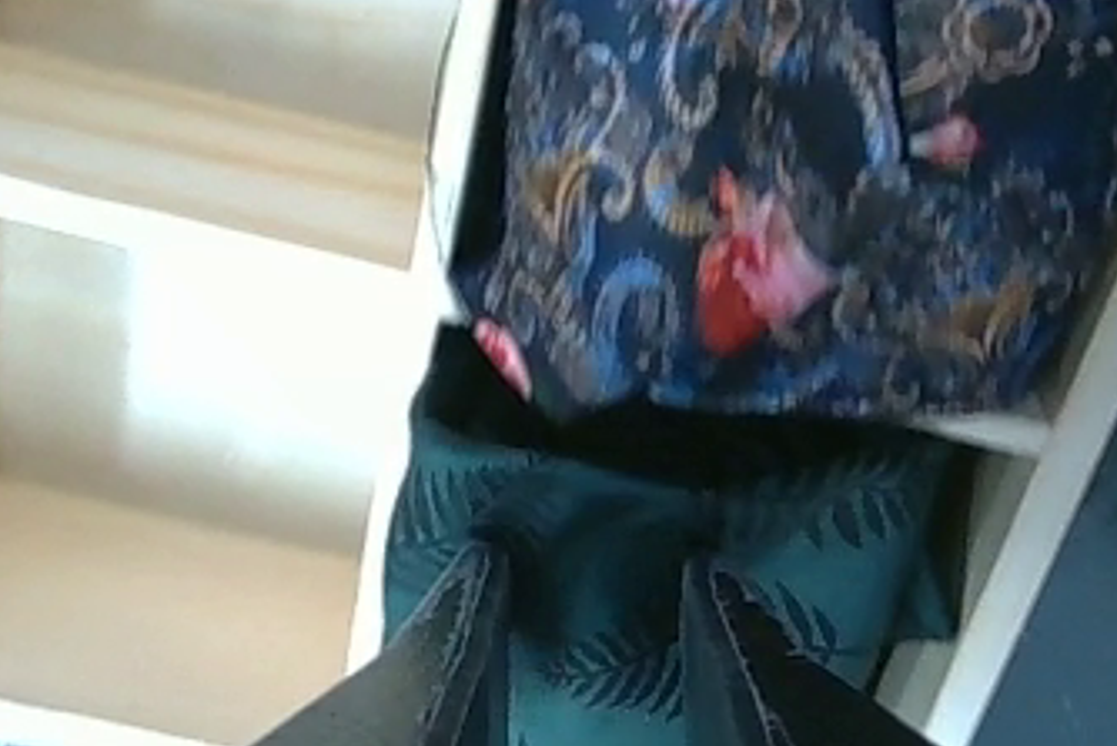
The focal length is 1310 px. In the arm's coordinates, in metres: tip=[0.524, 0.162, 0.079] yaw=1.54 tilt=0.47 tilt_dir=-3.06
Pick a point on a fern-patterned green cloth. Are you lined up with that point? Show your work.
Fern-patterned green cloth: at (603, 506)
Where the gripper would land: (596, 576)
Offset right in the picture ~ 0.001 m
Offset up in the picture ~ 0.009 m
Picture right, in the arm's axes = (cos(yaw), sin(yaw)) = (cos(1.54), sin(1.54)) = (0.031, 1.000)
Picture up, in the arm's axes = (-sin(yaw), cos(yaw)) = (-1.000, 0.031)
Move = offset right * picture right + offset up * picture up = 0.001 * (0.031, 1.000) + 0.009 * (-1.000, 0.031) = (-0.009, 0.001) m
New position = tip + move = (0.524, 0.162) + (-0.009, 0.001) = (0.515, 0.163) m
Distance to move = sqrt((-0.009)**2 + 0.001**2) = 0.009 m
Lined up (within 0.02 m)? 0.009 < 0.02, so yes
